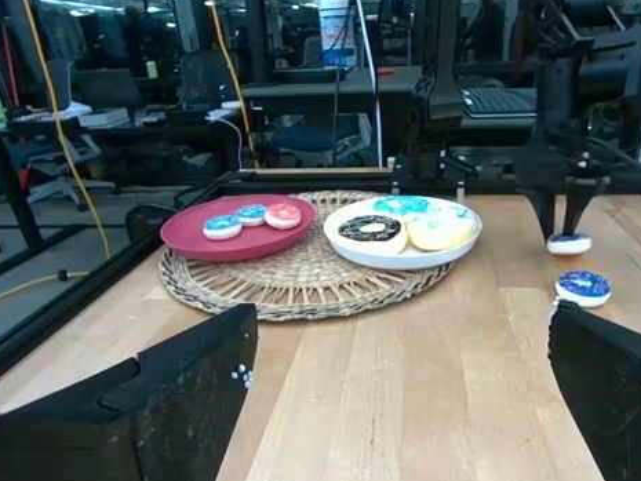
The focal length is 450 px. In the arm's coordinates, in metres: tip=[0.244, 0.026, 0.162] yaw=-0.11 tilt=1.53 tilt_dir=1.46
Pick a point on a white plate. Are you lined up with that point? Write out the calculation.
White plate: pixel (411, 261)
Spot straight below the gripper: below the picture
Gap right in the picture ≈ 0.035 m
Gap up in the picture ≈ 0.347 m
Picture right, in the arm's axes = (cos(yaw), sin(yaw)) = (cos(-0.11), sin(-0.11)) = (0.994, -0.110)
Picture up, in the arm's axes = (-sin(yaw), cos(yaw)) = (0.110, 0.994)
Move = gap right × picture right + gap up × picture up = 0.035 × (0.994, -0.110) + 0.347 × (0.110, 0.994) = (0.073, 0.341) m
Target = tip + move = (0.244, 0.026) + (0.073, 0.341) = (0.317, 0.367) m
Length of the move = √(0.073² + 0.341²) = 0.349 m
Lined up (within 0.02 m)? 0.349 ≥ 0.02, so no
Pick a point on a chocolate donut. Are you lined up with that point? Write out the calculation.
Chocolate donut: pixel (353, 230)
Spot straight below the gripper: below the picture
Gap right in the picture ≈ -0.029 m
Gap up in the picture ≈ 0.405 m
Picture right, in the arm's axes = (cos(yaw), sin(yaw)) = (cos(-0.11), sin(-0.11)) = (0.994, -0.110)
Picture up, in the arm's axes = (-sin(yaw), cos(yaw)) = (0.110, 0.994)
Move = gap right × picture right + gap up × picture up = -0.029 × (0.994, -0.110) + 0.405 × (0.110, 0.994) = (0.016, 0.406) m
Target = tip + move = (0.244, 0.026) + (0.016, 0.406) = (0.260, 0.432) m
Length of the move = √(0.016² + 0.406²) = 0.406 m
Lined up (within 0.02 m)? 0.406 ≥ 0.02, so no
